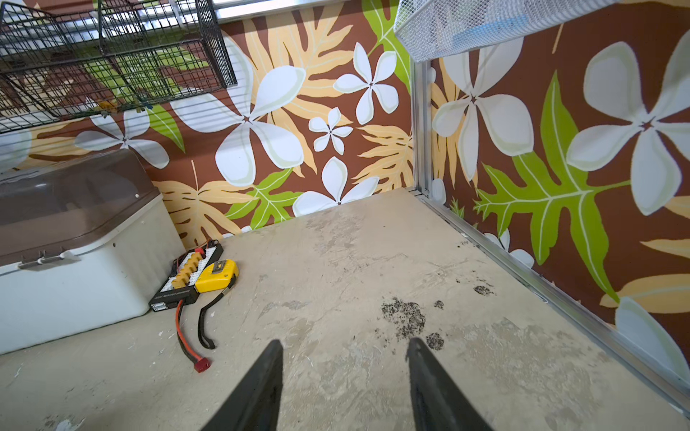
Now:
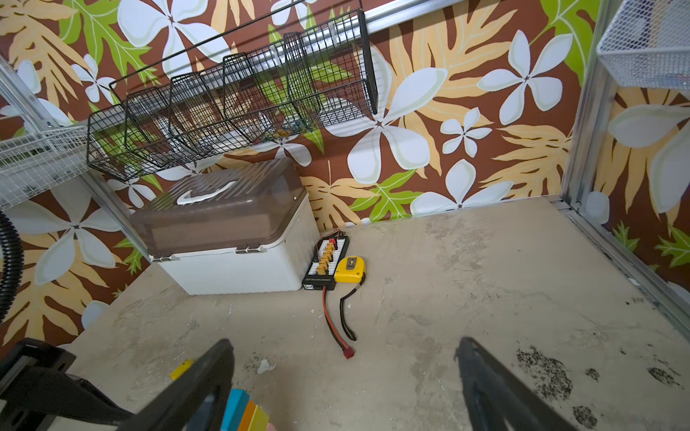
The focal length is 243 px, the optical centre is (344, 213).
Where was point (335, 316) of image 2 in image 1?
[191, 330]
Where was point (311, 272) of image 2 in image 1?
[164, 288]
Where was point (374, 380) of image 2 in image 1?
[232, 386]
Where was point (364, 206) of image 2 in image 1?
[242, 212]
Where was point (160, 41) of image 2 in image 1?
out of view
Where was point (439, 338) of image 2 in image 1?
[312, 316]
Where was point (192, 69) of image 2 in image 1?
out of view
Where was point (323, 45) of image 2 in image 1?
[166, 23]
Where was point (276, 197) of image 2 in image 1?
[101, 191]
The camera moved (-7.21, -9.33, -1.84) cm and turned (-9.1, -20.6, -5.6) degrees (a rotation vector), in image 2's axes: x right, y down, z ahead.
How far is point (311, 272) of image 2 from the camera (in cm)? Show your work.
Same point in image 1: (164, 288)
Lens distortion: small
Without the rotation = (164, 288) rotated by (9.1, 20.6, 5.6) degrees = (274, 228)
Disparity in y = 228 − 272 = -44 px
Pixels from centre = 228 − 213 = 15 px
Depth = (focal length × move down − pixels from centre × move ahead) / disparity = (243 × (-9.33) − 15 × (-1.84)) / (-44) = (-2267.19 − (-27.6)) / (-44) = -2239.59 / (-44) = 50.9 cm
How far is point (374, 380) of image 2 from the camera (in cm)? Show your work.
Same point in image 1: (232, 386)
Lens distortion: small, but non-square pixels can throw off triangulation
Estimated depth ≈ 33.4 cm
